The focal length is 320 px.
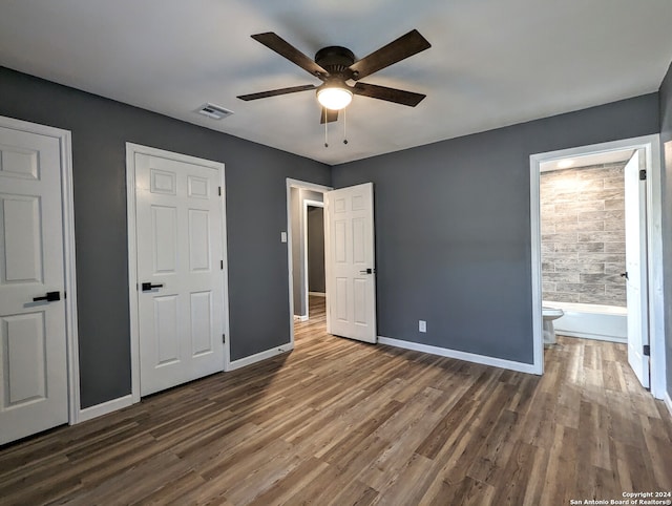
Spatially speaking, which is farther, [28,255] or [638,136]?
[638,136]

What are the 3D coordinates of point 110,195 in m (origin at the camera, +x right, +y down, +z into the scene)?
(-1.82, -0.46, 2.57)

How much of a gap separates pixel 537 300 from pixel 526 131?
1684 mm

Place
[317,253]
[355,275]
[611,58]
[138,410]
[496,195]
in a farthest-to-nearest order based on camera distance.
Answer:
[317,253] > [355,275] > [496,195] > [138,410] > [611,58]

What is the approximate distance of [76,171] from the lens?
2385 mm

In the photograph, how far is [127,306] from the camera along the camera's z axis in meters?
2.65

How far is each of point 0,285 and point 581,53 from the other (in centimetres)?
407

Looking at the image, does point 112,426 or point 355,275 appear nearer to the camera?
point 112,426

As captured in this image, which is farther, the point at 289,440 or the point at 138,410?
the point at 138,410

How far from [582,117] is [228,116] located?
3243 millimetres

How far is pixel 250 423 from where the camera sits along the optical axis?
7.68 ft

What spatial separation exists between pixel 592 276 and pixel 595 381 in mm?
2323

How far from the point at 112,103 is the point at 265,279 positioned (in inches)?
84.8

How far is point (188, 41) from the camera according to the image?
1.88 metres

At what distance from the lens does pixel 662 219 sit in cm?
254

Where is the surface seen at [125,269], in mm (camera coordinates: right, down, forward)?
(-1746, 135, 2637)

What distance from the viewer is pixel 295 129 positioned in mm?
3264

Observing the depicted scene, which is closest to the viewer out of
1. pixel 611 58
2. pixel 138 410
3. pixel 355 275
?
pixel 611 58

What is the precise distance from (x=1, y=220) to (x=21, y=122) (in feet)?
2.23

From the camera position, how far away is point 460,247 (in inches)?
142

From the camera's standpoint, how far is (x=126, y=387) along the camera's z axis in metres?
2.63

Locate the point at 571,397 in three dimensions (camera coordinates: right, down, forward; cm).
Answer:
(197, 120, 265)

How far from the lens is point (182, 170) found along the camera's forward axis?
9.82 feet
